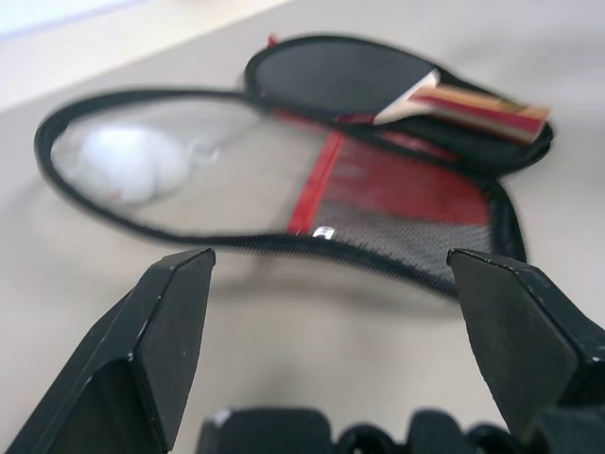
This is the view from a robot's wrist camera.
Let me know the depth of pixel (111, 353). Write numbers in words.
six centimetres
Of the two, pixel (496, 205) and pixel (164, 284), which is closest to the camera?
pixel (164, 284)
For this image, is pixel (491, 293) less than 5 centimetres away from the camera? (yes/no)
no
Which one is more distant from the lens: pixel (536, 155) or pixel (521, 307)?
pixel (536, 155)
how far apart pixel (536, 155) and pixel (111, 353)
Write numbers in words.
thirty centimetres
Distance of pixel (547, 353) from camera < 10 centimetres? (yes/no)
yes
